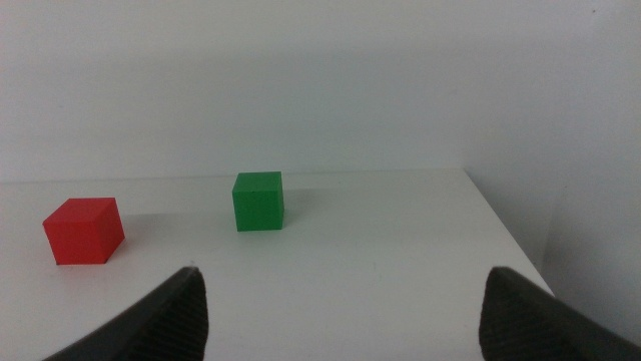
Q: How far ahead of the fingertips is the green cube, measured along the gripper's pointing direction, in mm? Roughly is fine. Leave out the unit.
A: 357
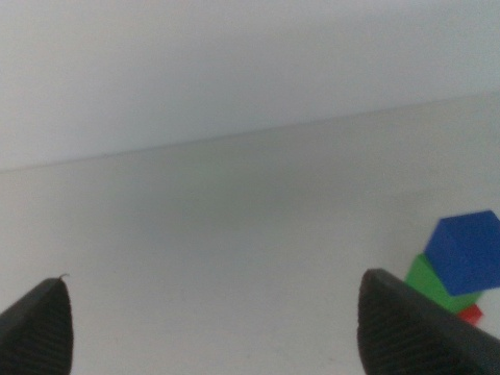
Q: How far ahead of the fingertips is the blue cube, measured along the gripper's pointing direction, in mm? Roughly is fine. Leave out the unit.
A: 249
